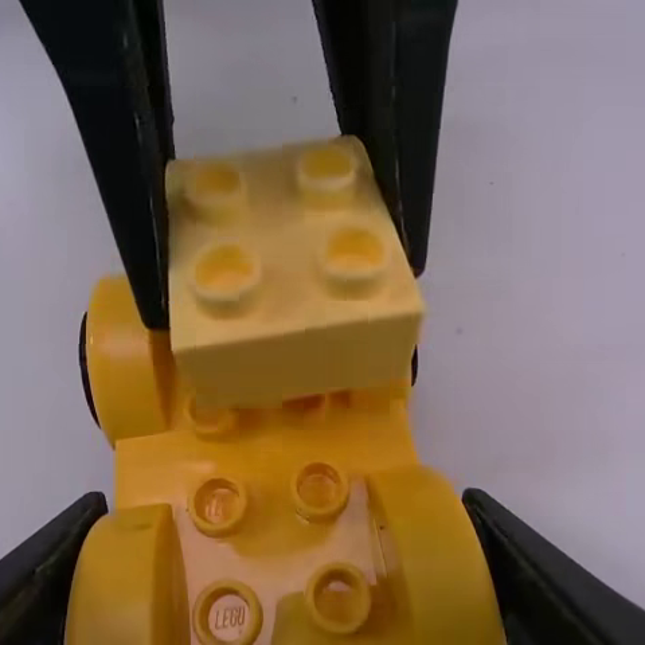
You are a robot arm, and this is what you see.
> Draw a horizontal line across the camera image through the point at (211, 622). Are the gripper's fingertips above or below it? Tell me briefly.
In the camera image, the gripper's fingertips are above the point at (211, 622).
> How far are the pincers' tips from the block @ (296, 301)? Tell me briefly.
The block @ (296, 301) is 45 mm away.
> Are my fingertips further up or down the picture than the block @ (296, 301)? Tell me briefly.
In the picture, the fingertips appear further down.
